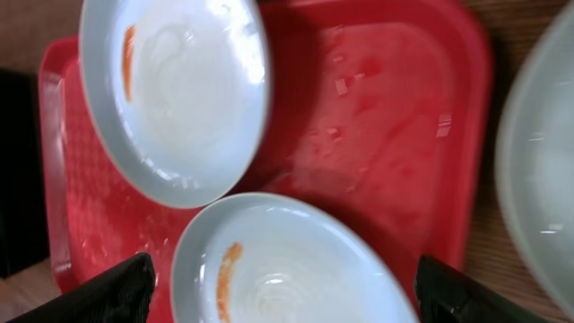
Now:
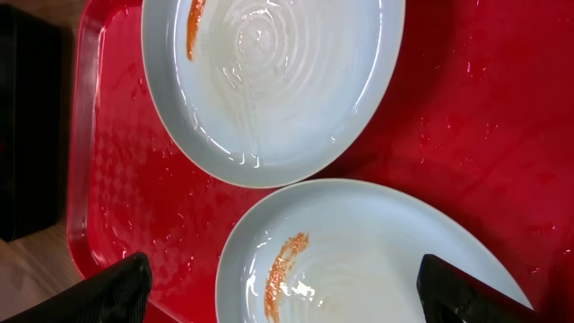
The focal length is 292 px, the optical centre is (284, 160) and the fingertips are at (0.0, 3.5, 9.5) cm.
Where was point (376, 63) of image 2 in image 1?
[260, 91]
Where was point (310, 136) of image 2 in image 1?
[229, 157]
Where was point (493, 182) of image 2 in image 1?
[372, 181]
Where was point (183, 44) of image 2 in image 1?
[121, 88]
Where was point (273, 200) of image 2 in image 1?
[205, 216]
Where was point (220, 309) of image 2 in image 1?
[178, 316]
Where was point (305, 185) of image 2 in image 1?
[228, 200]
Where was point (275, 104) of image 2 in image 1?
[200, 133]
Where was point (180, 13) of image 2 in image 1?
[115, 63]
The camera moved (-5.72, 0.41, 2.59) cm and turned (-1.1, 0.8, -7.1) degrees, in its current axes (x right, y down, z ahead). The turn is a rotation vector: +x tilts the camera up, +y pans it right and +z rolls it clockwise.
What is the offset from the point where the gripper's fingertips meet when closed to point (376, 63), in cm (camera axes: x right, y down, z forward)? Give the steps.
Same point in image 1: (260, 91)
Lens distortion: small
Without the rotation = (260, 91) rotated by (1.1, -0.8, 7.1) degrees = (265, 82)
Parallax in x = 265 - 376 = -111 px
Pixels from centre = 265 - 284 = -19 px
Depth = (focal length · move right - pixels from centre · move ahead) / parallax = (292 · (-5.72) - (-19) · 2.59) / (-111) = (-1670.24 - (-49.21)) / (-111) = -1621.03 / (-111) = 14.6 cm
Right of the camera = (x - centre x) · depth / focal length = (376 - 284) · 14.6 / 292 = 4.6 cm
Down from the camera = (y - centre y) · depth / focal length = (63 - 160) · 14.6 / 292 = -4.9 cm
Offset = (right, down, depth) - fingertips = (4.6, -4.9, 14.6) - (0.0, 3.5, 9.5) = (4.6, -8.4, 5.1) cm
If I closed now, would that point be between the fingertips? no
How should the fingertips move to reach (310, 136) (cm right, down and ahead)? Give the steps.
Same point in image 1: (229, 157)
Lens distortion: small
Without the rotation = (229, 157) rotated by (1.1, -0.8, 7.1) degrees = (226, 144)
Parallax in x = 226 - 310 = -84 px
Pixels from centre = 226 - 284 = -58 px
Depth = (focal length · move right - pixels from centre · move ahead) / parallax = (292 · (-5.72) - (-58) · 2.59) / (-84) = (-1670.24 - (-150.22)) / (-84) = -1520.02 / (-84) = 18.1 cm
Right of the camera = (x - centre x) · depth / focal length = (310 - 284) · 18.1 / 292 = 1.6 cm
Down from the camera = (y - centre y) · depth / focal length = (136 - 160) · 18.1 / 292 = -1.5 cm
Offset = (right, down, depth) - fingertips = (1.6, -1.5, 18.1) - (0.0, 3.5, 9.5) = (1.6, -5.0, 8.6) cm
If I closed now, would that point be between the fingertips? no
